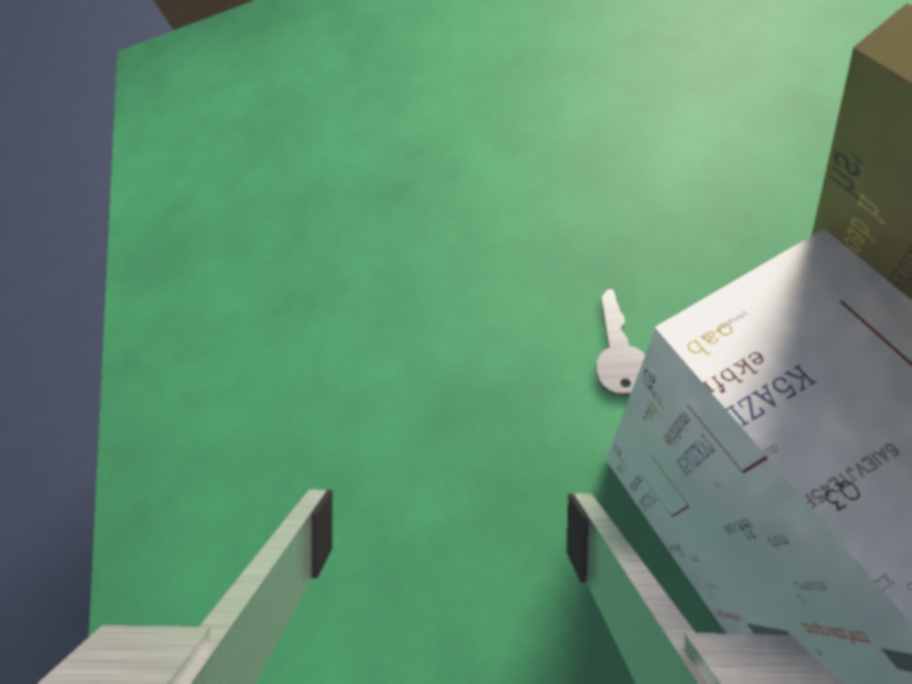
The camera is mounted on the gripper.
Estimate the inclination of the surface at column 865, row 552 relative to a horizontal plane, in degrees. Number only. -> 0
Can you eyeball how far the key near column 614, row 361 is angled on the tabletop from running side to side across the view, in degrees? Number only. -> 89
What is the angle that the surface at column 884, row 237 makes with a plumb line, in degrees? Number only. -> 23
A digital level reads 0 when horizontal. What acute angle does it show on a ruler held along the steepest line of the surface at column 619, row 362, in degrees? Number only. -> 0
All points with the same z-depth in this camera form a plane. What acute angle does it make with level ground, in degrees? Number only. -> 27
